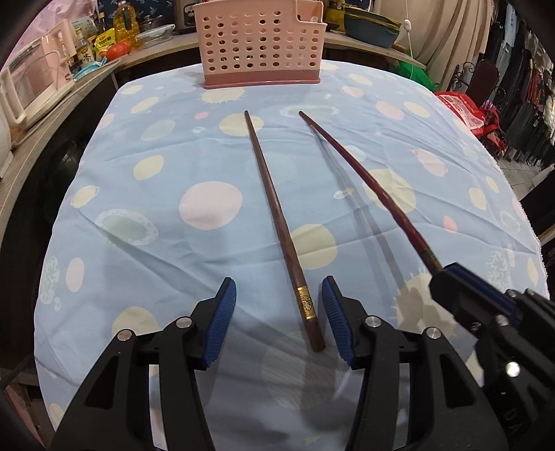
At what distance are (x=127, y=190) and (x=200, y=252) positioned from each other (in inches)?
4.17

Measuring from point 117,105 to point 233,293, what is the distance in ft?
1.343

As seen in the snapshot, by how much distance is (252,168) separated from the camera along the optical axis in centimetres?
17.7

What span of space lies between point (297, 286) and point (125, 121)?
329mm

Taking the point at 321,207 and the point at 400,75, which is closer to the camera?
the point at 321,207

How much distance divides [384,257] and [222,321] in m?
0.115

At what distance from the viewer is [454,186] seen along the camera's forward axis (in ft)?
0.597

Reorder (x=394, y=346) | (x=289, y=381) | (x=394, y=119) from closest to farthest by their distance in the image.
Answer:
(x=394, y=346) < (x=289, y=381) < (x=394, y=119)

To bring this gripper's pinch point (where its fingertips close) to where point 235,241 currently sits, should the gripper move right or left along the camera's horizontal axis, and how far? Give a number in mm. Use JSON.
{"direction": "left", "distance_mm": 29}

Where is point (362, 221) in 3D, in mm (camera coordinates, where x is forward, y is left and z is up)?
(154, -64, 3)

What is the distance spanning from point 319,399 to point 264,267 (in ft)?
0.298

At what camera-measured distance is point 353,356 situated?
0.208 feet

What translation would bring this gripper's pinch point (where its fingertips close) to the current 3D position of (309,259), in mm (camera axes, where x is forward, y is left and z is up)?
(7, -21, 12)

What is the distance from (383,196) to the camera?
14.1 centimetres

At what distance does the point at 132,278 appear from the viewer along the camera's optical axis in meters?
0.123

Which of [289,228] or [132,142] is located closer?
[289,228]

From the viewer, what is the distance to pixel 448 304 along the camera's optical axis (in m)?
0.081

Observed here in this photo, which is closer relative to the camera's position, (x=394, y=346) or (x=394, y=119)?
(x=394, y=346)

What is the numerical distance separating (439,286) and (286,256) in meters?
0.097

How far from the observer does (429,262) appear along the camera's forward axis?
10.0cm

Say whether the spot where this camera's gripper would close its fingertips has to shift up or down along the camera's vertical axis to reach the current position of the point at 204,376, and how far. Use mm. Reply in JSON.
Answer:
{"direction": "down", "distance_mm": 54}

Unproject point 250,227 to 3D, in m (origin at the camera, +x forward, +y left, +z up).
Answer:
(0.148, 0.019, -0.002)

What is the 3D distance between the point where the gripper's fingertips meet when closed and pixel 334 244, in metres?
0.047

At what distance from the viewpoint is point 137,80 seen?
1.064 feet

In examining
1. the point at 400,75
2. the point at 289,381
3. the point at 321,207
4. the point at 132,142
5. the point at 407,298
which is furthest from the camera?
the point at 400,75

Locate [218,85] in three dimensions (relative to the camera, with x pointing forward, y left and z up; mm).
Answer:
(270, 93, 216)

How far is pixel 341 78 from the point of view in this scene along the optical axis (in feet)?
1.003
